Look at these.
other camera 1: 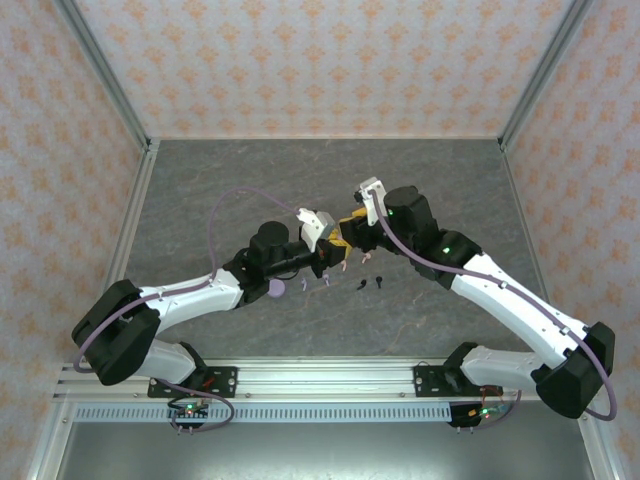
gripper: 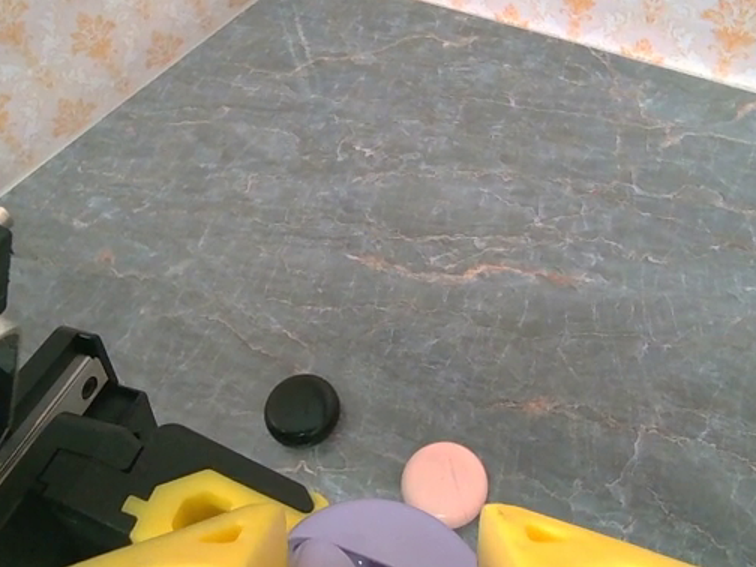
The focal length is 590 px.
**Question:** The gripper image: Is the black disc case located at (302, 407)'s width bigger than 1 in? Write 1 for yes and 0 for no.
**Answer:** 1

